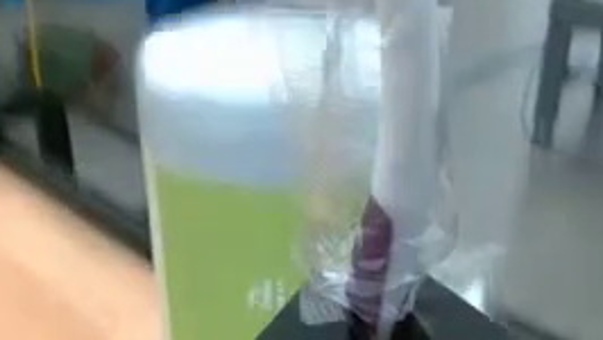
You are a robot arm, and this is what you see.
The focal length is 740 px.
Between the point at (105, 268) and the point at (585, 273), which is at greater depth?
[A] the point at (105, 268)
[B] the point at (585, 273)
Answer: [B]
Please tell me the depth of the point at (87, 189) as seen from the camera.
[A] 1.7 m
[B] 0.6 m
[C] 3.0 m
[D] 1.0 m
Answer: [B]
whats closer to the camera the point at (517, 7) or the point at (502, 116)
[A] the point at (502, 116)
[B] the point at (517, 7)
Answer: [A]
Need depth of the point at (554, 26) from the camera.
[A] 1.8 m
[B] 2.6 m
[C] 3.8 m
[D] 5.4 m
Answer: [B]
I'm wondering how far the point at (304, 336) is from the point at (87, 189).
[A] 1.4 m
[B] 2.2 m
[C] 0.9 m
[D] 0.5 m
Answer: [D]
